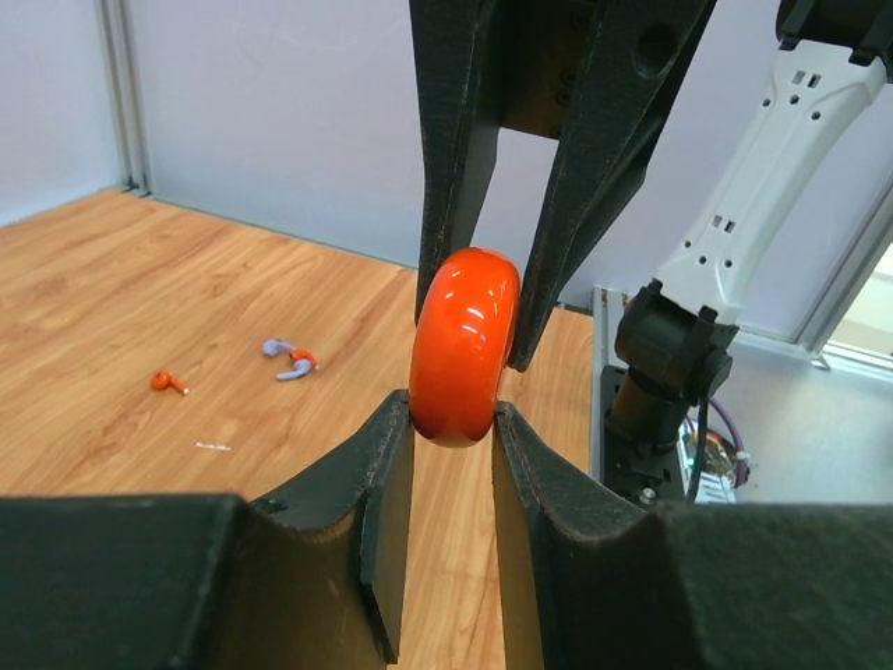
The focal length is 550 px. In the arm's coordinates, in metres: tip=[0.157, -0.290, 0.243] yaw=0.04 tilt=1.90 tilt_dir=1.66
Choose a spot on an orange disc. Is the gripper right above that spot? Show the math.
Orange disc: at (466, 320)
Where the gripper would land: (452, 407)
Error right in the picture ≈ -0.002 m
Error up in the picture ≈ -0.018 m (as if seen from straight overhead; perspective puts the point's pixel above the landing spot)
Picture right, in the arm's axes = (cos(yaw), sin(yaw)) = (cos(0.04), sin(0.04)) = (0.999, 0.040)
Picture up, in the arm's axes = (-sin(yaw), cos(yaw)) = (-0.040, 0.999)
Move = error right · picture right + error up · picture up = -0.002 · (0.999, 0.040) + (-0.018) · (-0.040, 0.999) = (-0.001, -0.018) m
New position = tip + move = (0.157, -0.290) + (-0.001, -0.018) = (0.156, -0.308) m
Length of the move = √((-0.001)² + (-0.018)²) = 0.018 m
Lined up (within 0.02 m)? 0.018 < 0.02, so yes
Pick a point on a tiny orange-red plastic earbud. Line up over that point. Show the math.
Tiny orange-red plastic earbud: at (162, 380)
Where the gripper would land: (452, 407)
Error right in the picture ≈ -0.226 m
Error up in the picture ≈ 0.254 m
Picture right, in the arm's axes = (cos(yaw), sin(yaw)) = (cos(0.04), sin(0.04)) = (0.999, 0.040)
Picture up, in the arm's axes = (-sin(yaw), cos(yaw)) = (-0.040, 0.999)
Move = error right · picture right + error up · picture up = -0.226 · (0.999, 0.040) + 0.254 · (-0.040, 0.999) = (-0.236, 0.245) m
New position = tip + move = (0.157, -0.290) + (-0.236, 0.245) = (-0.079, -0.045) m
Length of the move = √((-0.236)² + 0.245²) = 0.340 m
Lined up before the move (within 0.02 m)? 0.340 ≥ 0.02, so no
